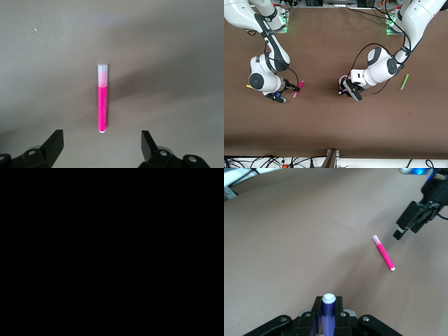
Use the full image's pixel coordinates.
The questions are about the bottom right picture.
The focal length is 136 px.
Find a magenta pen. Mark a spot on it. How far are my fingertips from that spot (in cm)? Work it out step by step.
Where the fingertips would meet: pixel (328, 304), depth ≈ 16.4 cm
Magenta pen: pixel (384, 253), depth ≈ 44.3 cm
Forward = object depth − fingertip depth = 44.3 − 16.4 = 27.9 cm
Right of the fingertips ≈ 16.6 cm
Down from the fingertips ≈ -6.2 cm
Distance = √(forward² + right² + down²) = √(27.9² + 16.6² + (-6.2)²) = 33.1 cm
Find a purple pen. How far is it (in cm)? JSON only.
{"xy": [328, 313], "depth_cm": 14.8}
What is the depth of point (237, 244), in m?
0.306
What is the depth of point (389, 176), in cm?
68.9
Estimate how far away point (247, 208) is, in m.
0.350
